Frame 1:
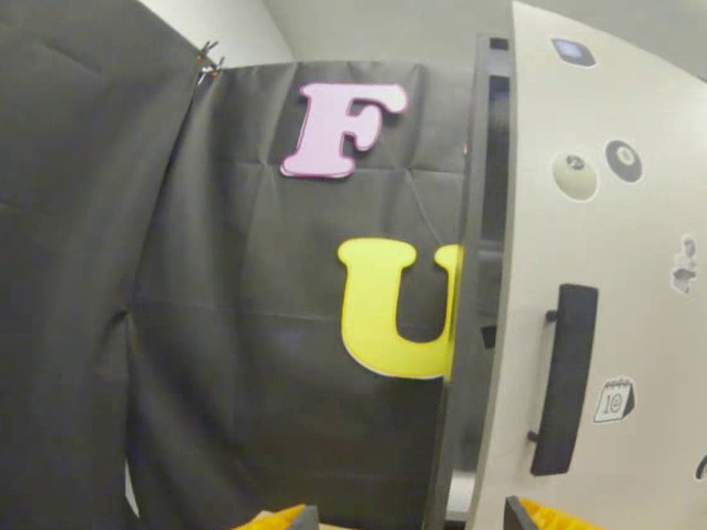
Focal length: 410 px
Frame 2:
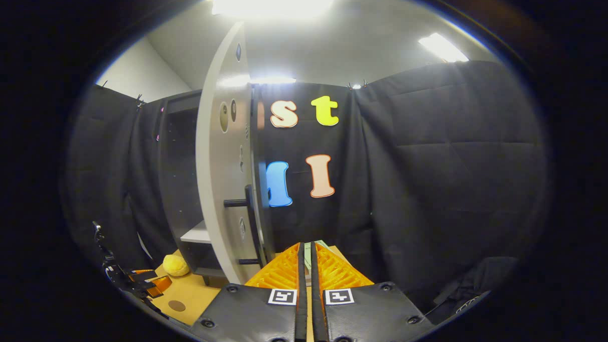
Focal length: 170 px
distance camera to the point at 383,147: 881 millimetres
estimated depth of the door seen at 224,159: 171 millimetres
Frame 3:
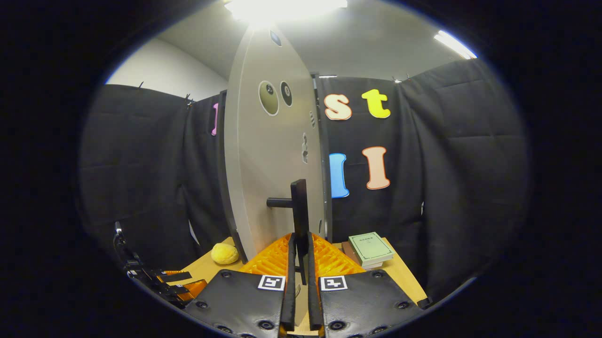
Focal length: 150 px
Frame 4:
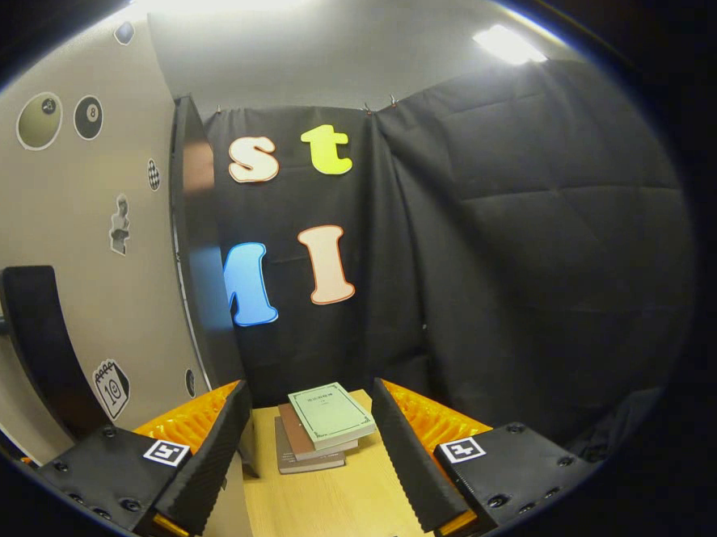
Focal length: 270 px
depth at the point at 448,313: 799 millimetres
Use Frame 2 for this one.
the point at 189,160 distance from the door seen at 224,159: 511 millimetres
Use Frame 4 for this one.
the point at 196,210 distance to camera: 362 millimetres
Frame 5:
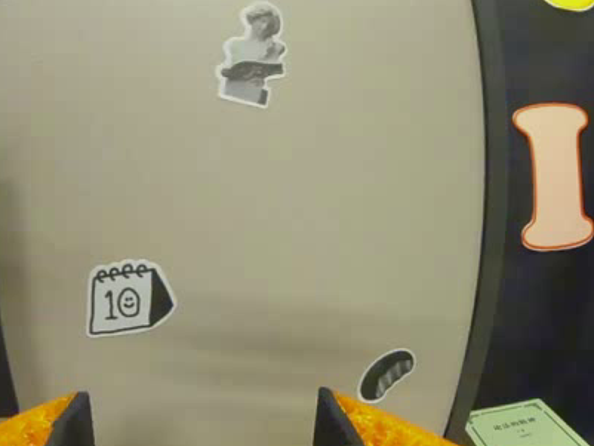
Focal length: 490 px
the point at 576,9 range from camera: 801 millimetres
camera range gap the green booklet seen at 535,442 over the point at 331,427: 446 millimetres
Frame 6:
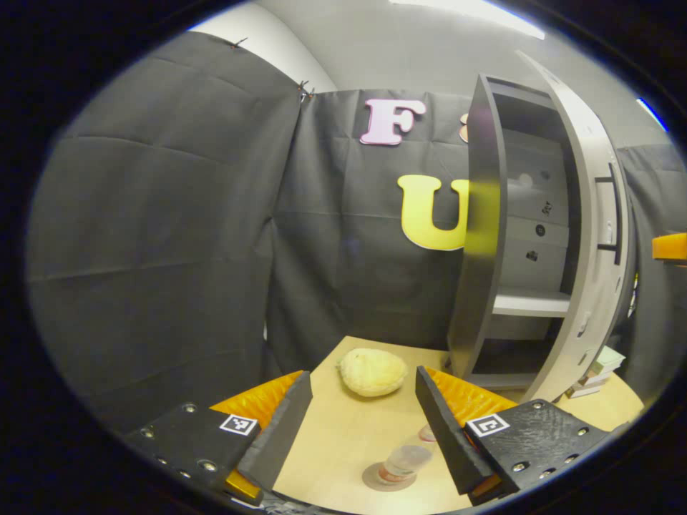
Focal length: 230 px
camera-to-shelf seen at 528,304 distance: 382 millimetres
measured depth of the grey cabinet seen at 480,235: 490 millimetres
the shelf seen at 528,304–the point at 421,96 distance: 1185 millimetres
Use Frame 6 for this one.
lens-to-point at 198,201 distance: 623 millimetres
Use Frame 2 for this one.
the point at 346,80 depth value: 1210 millimetres
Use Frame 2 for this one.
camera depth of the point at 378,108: 907 millimetres
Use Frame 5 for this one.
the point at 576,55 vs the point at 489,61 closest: The point at 489,61
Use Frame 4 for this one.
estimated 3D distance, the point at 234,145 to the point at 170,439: 1008 millimetres
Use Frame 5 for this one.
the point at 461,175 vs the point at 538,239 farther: The point at 538,239
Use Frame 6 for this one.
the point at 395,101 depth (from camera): 883 millimetres
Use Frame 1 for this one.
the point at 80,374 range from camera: 715 millimetres
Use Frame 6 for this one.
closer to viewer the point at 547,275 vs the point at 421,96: The point at 547,275
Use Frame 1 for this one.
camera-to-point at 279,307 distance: 881 millimetres
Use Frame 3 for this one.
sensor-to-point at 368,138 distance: 907 millimetres
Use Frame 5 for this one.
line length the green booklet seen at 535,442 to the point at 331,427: 648 millimetres
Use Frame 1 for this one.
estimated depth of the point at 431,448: 734 millimetres
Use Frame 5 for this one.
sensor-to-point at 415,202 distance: 299 millimetres
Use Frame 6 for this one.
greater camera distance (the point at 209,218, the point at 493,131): The point at 209,218
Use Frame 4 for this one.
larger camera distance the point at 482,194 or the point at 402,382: The point at 402,382
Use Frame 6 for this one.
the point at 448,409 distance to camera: 78 millimetres
